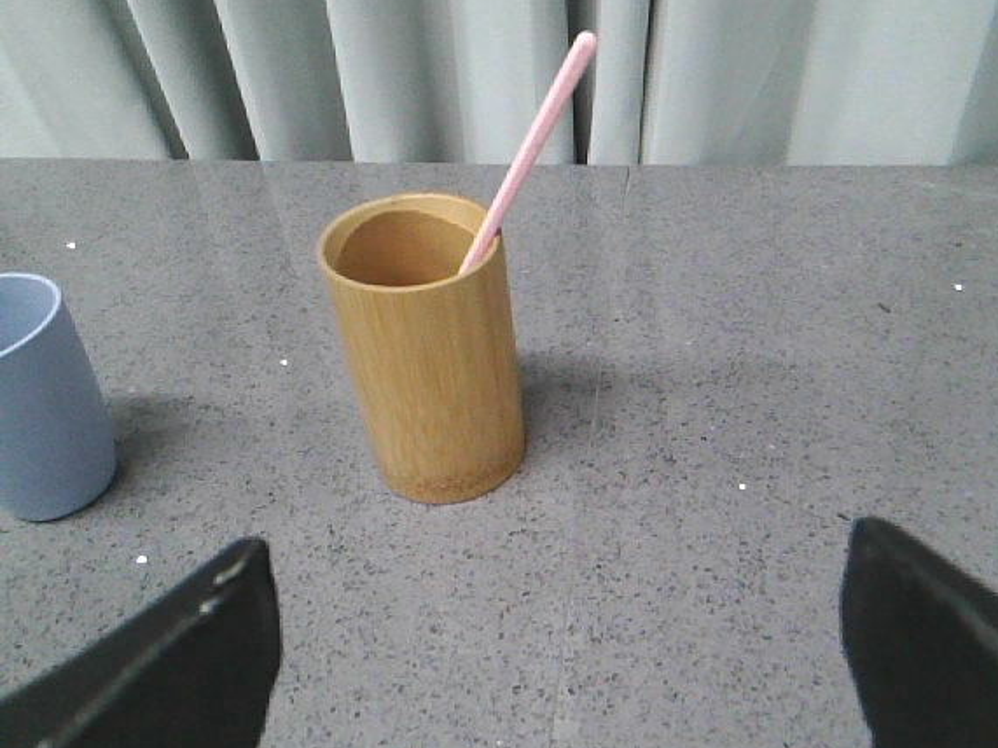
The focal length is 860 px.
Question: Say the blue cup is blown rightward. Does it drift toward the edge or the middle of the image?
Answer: The middle

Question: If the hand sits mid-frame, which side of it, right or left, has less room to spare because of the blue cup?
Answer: Left

